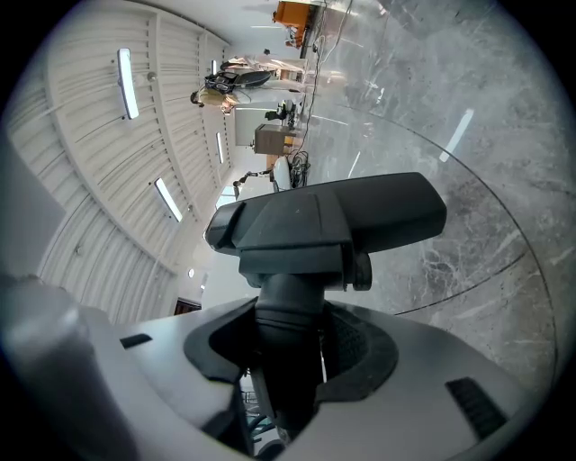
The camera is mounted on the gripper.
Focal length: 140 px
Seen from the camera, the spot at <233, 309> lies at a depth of 0.07 m.
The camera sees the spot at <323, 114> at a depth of 0.56 m.
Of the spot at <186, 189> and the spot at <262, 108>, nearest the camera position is the spot at <186, 189>.
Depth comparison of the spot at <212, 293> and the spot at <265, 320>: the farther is the spot at <212, 293>.
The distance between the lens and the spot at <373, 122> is 0.21 m.
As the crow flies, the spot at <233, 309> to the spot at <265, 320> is 0.02 m.
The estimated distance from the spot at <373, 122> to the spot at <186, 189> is 4.24 m.
